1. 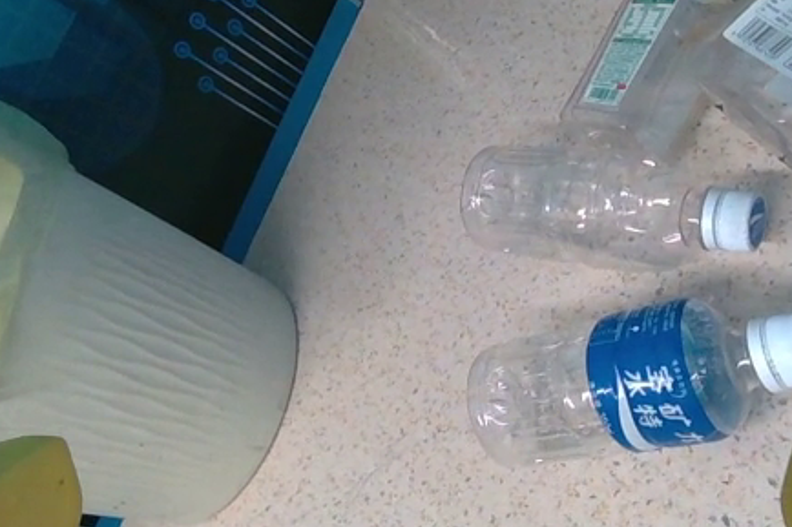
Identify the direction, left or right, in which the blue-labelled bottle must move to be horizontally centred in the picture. left
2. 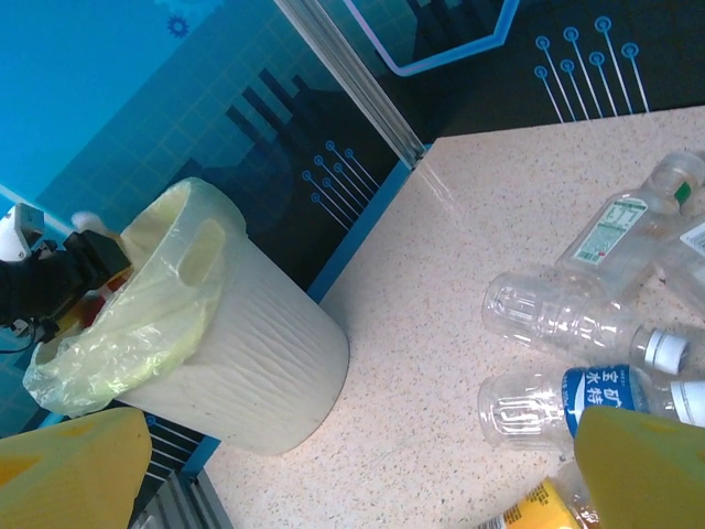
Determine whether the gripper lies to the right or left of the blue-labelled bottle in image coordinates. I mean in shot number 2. left
